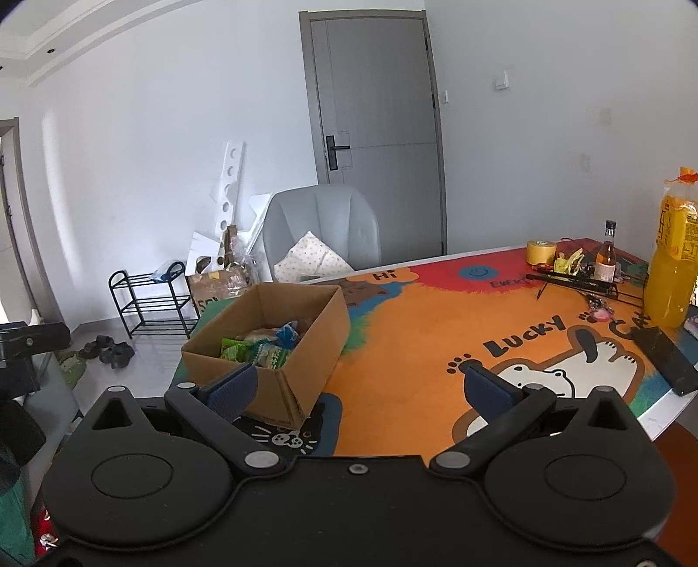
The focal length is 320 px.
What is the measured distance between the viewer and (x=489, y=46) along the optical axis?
112.5cm

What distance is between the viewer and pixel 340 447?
0.320 metres

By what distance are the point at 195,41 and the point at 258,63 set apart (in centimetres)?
50.1

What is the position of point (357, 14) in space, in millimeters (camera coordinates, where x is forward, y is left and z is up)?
(1555, 13, 1769)

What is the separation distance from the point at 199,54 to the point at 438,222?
2019 mm

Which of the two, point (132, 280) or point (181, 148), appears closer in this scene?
point (181, 148)

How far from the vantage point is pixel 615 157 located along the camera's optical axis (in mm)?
701

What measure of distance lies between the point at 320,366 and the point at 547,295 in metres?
0.460

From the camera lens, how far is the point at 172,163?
5.722ft

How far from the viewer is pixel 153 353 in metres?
1.773

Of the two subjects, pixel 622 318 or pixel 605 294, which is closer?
pixel 622 318

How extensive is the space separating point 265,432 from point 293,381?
87 mm

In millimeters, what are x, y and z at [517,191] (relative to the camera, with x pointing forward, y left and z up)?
(1301, -711, 434)

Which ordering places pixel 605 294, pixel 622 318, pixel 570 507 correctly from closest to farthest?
pixel 570 507 → pixel 622 318 → pixel 605 294

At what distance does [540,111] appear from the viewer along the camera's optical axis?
981 mm

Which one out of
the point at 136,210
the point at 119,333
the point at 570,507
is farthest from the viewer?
the point at 119,333

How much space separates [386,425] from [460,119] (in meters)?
1.806

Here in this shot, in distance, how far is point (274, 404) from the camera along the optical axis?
32.7 cm

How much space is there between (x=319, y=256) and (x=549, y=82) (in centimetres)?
112.9

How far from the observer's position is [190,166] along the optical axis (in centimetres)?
177.8

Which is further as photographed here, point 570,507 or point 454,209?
point 454,209

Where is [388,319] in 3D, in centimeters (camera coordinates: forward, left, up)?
(55.8, -5.1, -5.4)

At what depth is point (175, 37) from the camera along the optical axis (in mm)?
1395
